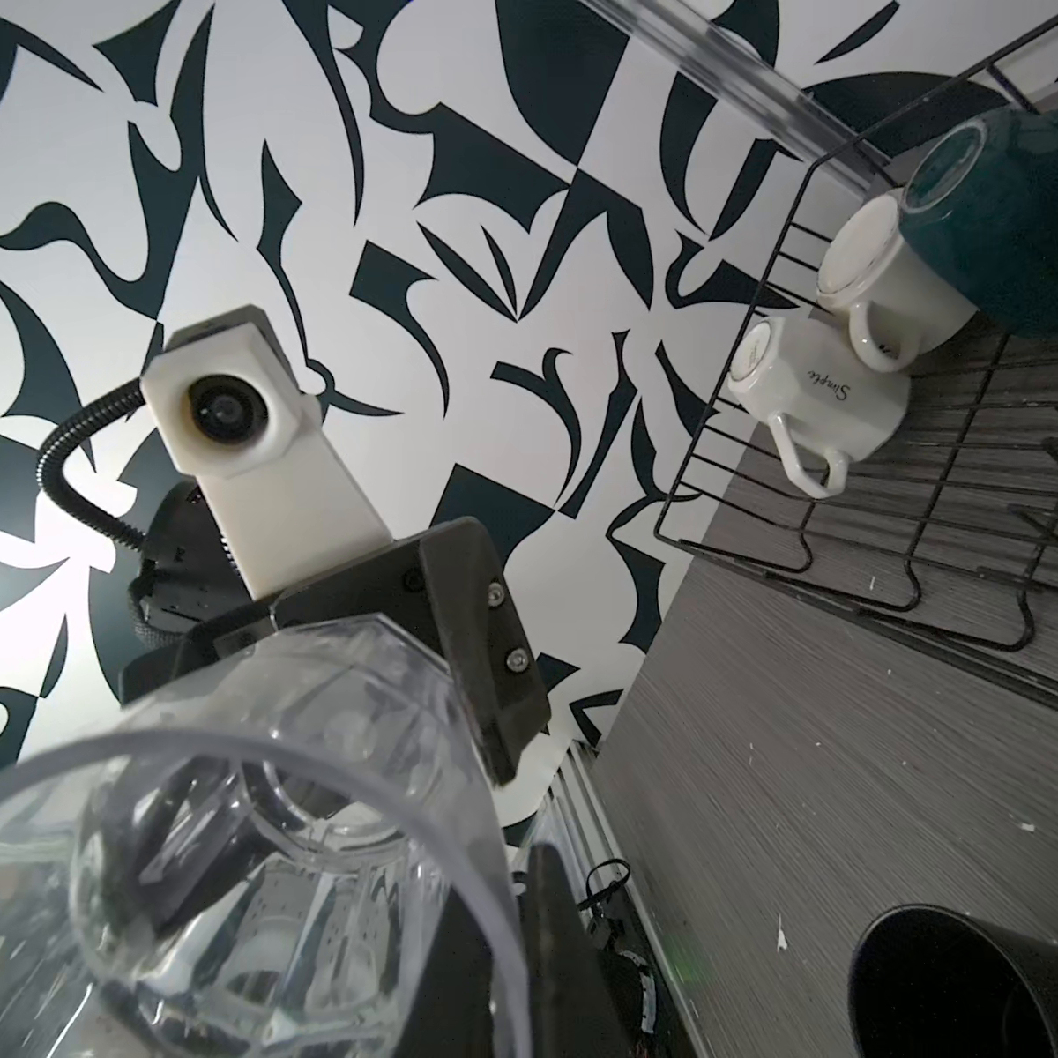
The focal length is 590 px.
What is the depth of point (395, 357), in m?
0.639
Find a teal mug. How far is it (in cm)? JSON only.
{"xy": [1037, 226], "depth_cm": 30.4}
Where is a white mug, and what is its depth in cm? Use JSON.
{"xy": [831, 409], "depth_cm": 42.9}
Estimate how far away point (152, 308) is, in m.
0.596
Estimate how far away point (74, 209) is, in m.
0.569
